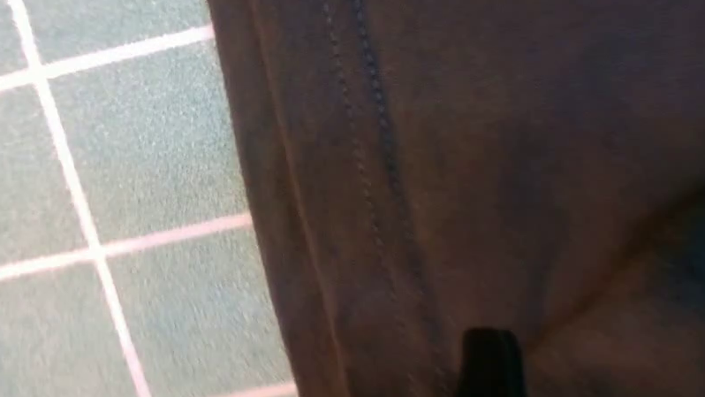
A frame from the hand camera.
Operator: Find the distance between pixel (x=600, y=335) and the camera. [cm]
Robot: 16.4 centimetres
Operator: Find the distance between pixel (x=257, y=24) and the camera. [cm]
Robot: 15.9 centimetres
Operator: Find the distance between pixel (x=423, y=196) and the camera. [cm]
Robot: 16.2 centimetres
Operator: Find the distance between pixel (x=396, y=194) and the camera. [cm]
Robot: 16.3 centimetres
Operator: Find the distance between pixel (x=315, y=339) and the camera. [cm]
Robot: 17.3 centimetres
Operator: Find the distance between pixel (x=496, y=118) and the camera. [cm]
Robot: 15.7 centimetres
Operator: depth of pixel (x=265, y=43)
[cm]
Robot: 15.9 centimetres
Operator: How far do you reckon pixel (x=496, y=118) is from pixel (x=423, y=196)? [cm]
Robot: 2.2 centimetres
